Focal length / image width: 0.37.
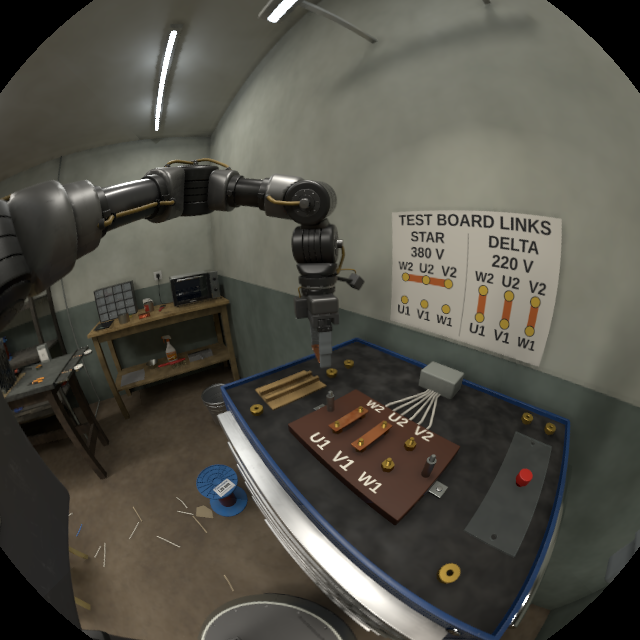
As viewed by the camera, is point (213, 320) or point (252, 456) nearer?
point (252, 456)

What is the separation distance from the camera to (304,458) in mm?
336

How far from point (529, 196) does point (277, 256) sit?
103.1cm

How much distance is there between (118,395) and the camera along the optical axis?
1.454 meters

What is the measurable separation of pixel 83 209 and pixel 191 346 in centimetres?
247.7

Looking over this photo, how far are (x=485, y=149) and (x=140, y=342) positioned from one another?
2770 millimetres

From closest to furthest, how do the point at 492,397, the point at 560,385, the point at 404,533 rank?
1. the point at 404,533
2. the point at 560,385
3. the point at 492,397

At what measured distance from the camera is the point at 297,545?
0.268 metres

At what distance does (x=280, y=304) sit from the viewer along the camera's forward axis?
46.63 inches

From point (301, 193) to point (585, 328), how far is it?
1.901ft

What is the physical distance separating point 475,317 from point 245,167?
57.82 inches

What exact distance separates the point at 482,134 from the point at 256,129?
123.3 cm

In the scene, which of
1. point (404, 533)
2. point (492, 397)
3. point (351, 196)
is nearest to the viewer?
point (404, 533)

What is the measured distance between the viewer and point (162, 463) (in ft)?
3.848

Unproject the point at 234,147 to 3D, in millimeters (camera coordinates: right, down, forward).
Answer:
(-619, -1248, 1314)

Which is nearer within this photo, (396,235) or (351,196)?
(396,235)

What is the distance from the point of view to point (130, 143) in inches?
51.45

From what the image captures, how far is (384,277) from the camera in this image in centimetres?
64.2

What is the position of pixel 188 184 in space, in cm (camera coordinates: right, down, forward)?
(-22.3, -22.9, 31.1)

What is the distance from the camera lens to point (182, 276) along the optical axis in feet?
5.867

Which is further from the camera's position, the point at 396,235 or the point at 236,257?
the point at 236,257

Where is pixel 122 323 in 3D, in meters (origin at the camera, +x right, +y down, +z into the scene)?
(-1.585, 0.028, 1.433)

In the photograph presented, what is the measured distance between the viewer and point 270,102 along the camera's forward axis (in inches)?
33.65
